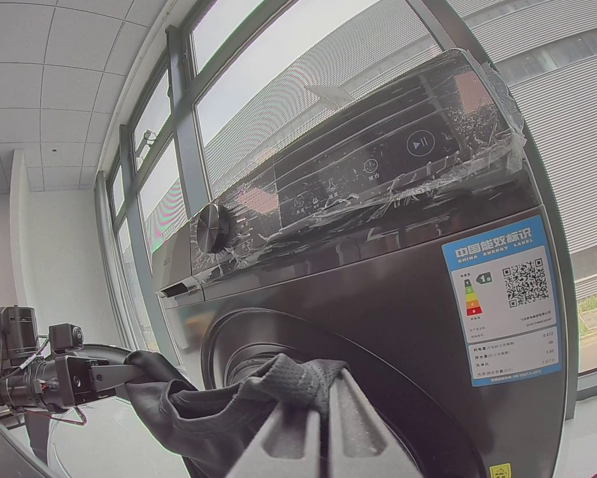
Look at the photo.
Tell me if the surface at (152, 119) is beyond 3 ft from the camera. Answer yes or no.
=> yes
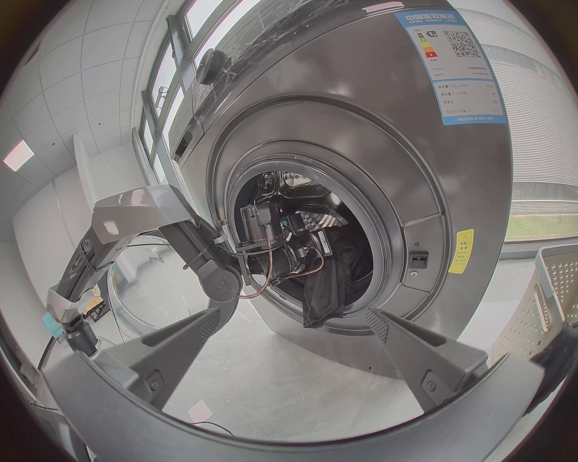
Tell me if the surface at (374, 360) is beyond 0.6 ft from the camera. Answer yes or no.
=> yes
